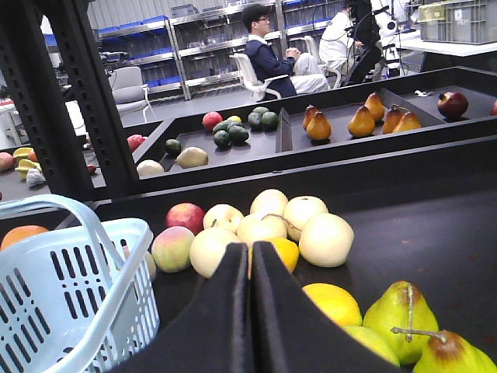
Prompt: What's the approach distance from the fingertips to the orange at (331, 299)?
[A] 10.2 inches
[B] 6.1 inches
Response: A

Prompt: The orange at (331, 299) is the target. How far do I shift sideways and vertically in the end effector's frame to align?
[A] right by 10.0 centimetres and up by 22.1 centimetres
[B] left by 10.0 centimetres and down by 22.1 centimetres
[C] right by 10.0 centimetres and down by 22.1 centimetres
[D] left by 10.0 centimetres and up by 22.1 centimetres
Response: C

